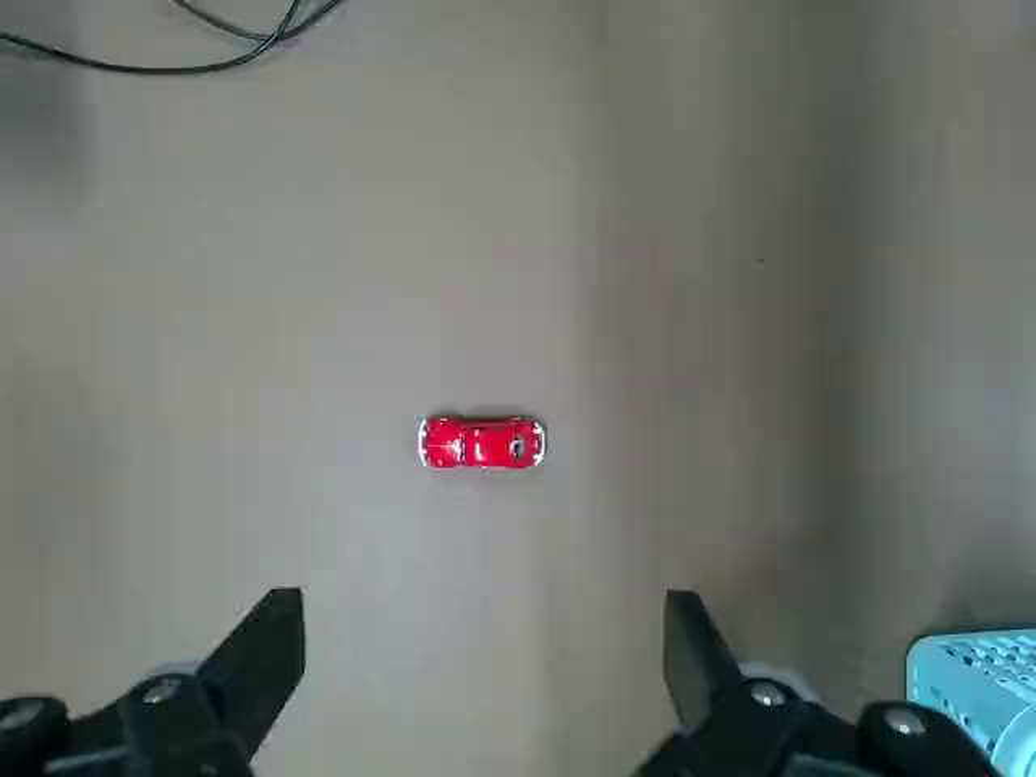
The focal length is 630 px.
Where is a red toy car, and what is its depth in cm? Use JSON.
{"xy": [488, 444], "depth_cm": 57.7}
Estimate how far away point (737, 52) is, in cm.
56.7
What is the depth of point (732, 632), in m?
0.62
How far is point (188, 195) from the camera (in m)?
0.58
